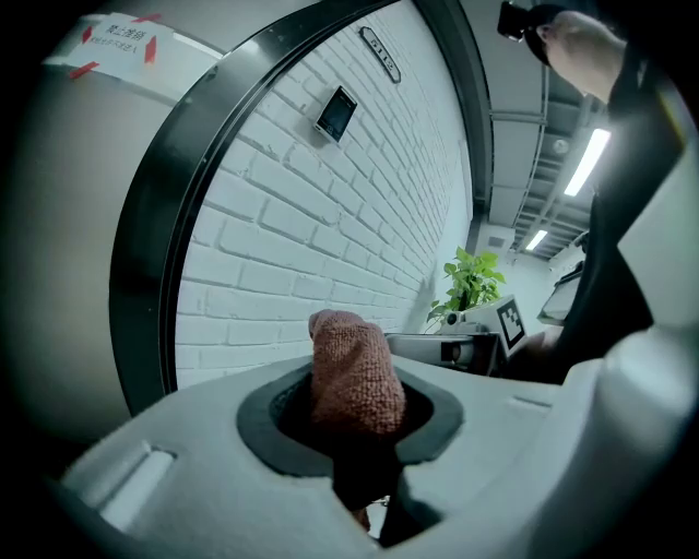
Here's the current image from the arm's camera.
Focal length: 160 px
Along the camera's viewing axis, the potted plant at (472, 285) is 113 cm out.
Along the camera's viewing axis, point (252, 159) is 23 cm out.
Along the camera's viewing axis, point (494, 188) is 189 cm out.
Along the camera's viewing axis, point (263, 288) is 32 cm out.
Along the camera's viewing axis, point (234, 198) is 23 cm out.
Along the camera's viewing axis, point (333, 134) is 29 cm out.
